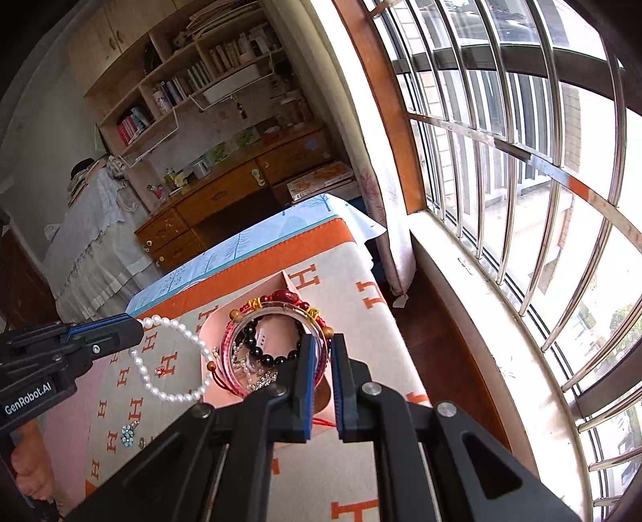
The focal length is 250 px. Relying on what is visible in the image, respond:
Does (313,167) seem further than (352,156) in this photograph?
Yes

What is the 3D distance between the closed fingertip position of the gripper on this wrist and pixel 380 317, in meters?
0.138

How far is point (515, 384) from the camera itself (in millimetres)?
387

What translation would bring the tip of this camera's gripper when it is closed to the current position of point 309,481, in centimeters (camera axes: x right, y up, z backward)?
(-1.2, -14.1, -2.9)

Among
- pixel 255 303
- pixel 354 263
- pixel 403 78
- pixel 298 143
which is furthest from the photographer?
pixel 298 143

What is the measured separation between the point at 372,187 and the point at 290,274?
45.3 centimetres

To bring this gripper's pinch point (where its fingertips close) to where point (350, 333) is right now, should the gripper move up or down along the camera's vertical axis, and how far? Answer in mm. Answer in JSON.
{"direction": "down", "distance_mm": 24}

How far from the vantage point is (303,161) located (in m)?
1.027

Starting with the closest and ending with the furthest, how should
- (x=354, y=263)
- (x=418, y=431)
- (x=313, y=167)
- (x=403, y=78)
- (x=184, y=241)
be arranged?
(x=418, y=431) → (x=354, y=263) → (x=403, y=78) → (x=313, y=167) → (x=184, y=241)

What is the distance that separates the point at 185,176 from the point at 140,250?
0.556 meters

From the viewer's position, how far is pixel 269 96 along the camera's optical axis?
3.895ft

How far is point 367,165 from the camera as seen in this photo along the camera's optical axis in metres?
0.633

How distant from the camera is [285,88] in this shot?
3.624 ft

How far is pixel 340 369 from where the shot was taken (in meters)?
0.087

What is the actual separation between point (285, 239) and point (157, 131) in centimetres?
141.5

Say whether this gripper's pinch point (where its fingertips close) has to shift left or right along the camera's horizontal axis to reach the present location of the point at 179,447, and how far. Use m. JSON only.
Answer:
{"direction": "left", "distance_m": 0.042}

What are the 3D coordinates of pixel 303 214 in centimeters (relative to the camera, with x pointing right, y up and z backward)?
(-3.8, 12.7, -49.0)

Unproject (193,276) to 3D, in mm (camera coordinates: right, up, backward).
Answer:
(-290, 1, -502)

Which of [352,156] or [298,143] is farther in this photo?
[298,143]

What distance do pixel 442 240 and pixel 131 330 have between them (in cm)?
87.1

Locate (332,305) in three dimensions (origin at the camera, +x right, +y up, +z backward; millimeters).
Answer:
(12, -34, -292)

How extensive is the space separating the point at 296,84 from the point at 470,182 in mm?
1121

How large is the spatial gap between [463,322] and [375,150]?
1.798 feet

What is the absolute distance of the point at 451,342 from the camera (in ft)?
2.515

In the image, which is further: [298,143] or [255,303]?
[298,143]

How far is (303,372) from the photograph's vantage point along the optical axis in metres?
0.087

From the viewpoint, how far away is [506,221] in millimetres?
427
